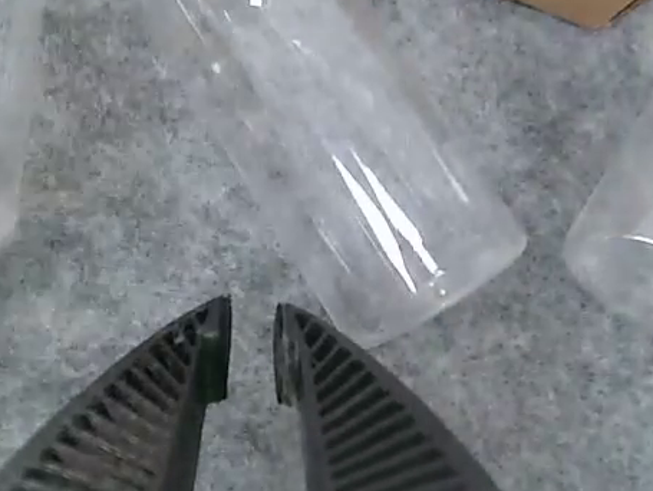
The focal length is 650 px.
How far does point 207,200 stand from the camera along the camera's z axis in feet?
0.483

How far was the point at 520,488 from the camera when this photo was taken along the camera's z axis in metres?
0.150

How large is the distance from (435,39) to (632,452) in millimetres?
108

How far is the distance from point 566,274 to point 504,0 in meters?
0.071

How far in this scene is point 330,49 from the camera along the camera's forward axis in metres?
0.157

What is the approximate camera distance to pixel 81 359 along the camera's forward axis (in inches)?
5.46

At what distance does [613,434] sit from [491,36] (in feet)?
0.327

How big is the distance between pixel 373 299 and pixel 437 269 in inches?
0.66

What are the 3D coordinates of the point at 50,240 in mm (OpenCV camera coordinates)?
(-61, -1, 141)

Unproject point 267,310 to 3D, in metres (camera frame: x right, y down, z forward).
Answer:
(-0.013, 0.015, 0.146)

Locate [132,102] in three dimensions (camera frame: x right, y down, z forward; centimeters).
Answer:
(-4.5, -3.3, 14.8)

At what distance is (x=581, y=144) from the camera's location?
0.534 ft

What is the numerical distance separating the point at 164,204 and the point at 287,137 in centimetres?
3.3

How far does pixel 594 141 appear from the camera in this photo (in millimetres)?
163

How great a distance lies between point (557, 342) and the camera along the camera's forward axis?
155mm

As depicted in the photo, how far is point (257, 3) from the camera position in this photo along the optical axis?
0.156 m

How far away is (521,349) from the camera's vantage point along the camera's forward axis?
0.154m

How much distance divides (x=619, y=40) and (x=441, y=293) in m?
0.082
